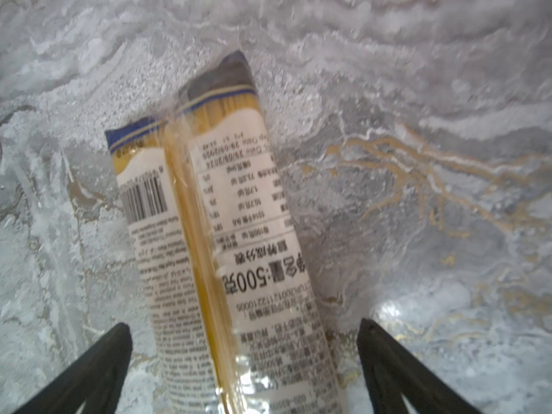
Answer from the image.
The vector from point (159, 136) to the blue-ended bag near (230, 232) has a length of 2.2 inches.
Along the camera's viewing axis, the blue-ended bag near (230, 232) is 3.9 inches out.
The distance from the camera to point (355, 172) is 4.7 inches.
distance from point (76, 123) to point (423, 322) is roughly 8.7 inches
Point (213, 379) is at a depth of 4.0 inches.
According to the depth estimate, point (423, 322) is 4.7 inches from the camera.
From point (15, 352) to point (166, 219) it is 6.4 inches.
